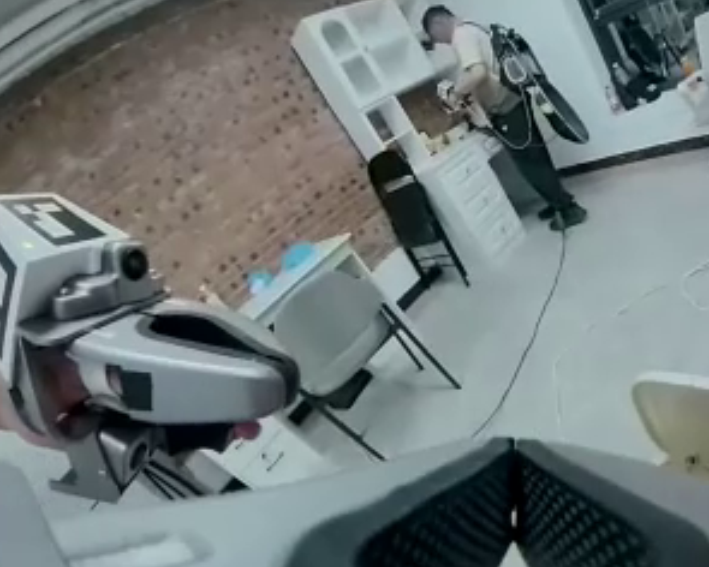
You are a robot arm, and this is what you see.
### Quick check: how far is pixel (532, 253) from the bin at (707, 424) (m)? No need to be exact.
1.9 m

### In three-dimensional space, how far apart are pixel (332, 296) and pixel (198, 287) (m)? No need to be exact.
1.2 m

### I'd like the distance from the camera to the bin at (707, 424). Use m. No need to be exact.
0.3 m

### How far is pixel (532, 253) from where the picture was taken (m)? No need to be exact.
2.0 m

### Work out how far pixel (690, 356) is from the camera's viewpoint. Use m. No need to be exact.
0.8 m

